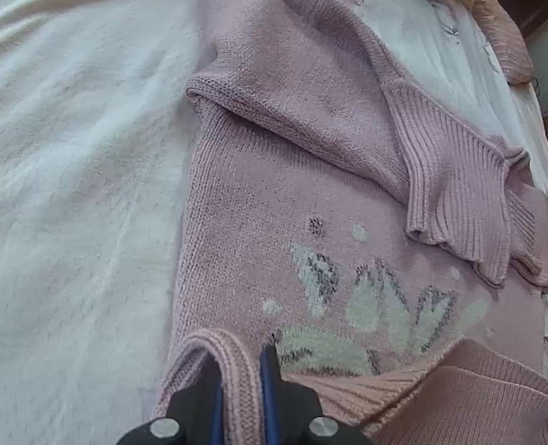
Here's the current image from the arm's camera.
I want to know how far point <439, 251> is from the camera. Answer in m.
0.261
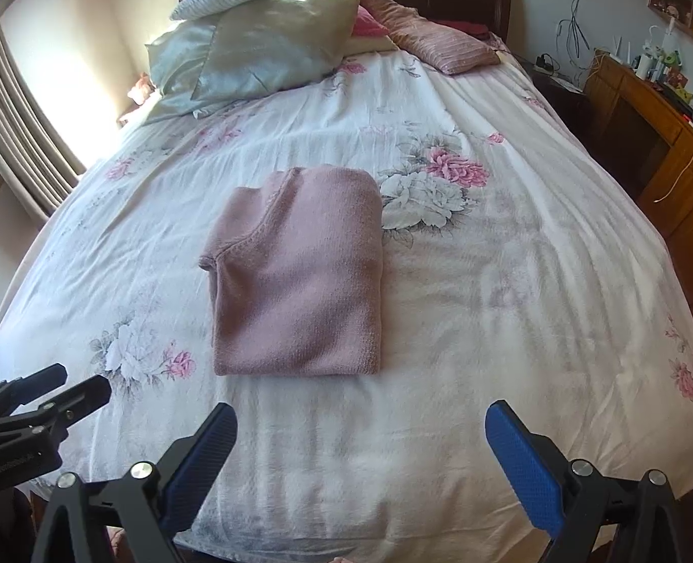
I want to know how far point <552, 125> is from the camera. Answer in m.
0.672
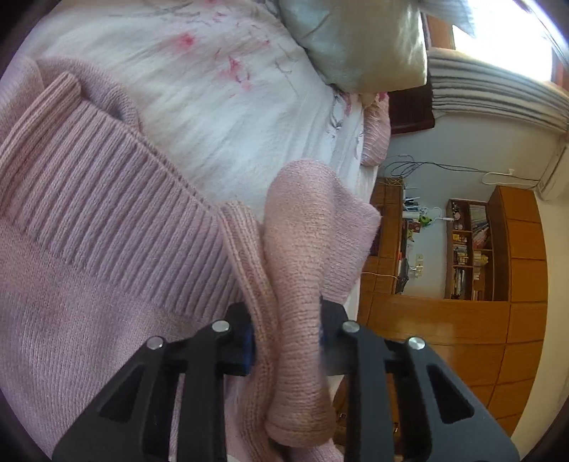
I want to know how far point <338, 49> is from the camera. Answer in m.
0.309
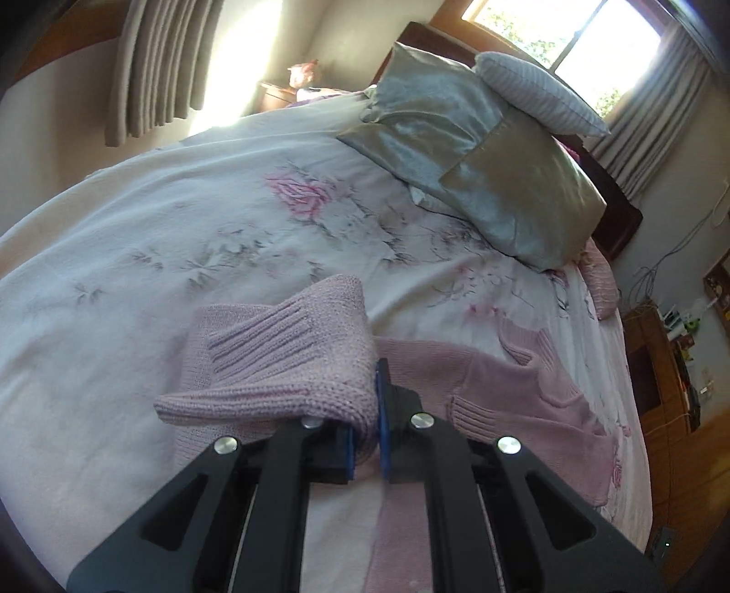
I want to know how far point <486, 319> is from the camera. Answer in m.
0.414
